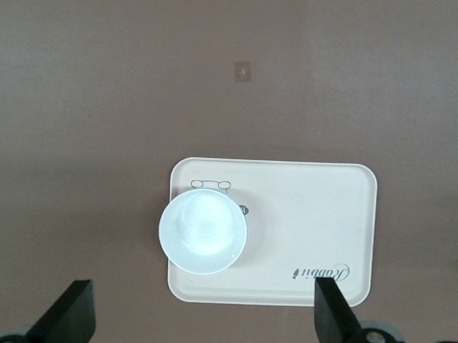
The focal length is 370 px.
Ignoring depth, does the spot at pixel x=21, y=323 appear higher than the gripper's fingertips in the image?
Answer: no
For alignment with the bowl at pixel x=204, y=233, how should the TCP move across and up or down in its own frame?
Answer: 2.8 cm to the left / 10.0 cm down
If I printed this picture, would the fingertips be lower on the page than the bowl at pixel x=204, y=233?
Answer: yes
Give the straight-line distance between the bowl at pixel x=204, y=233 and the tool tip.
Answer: 38.8 cm
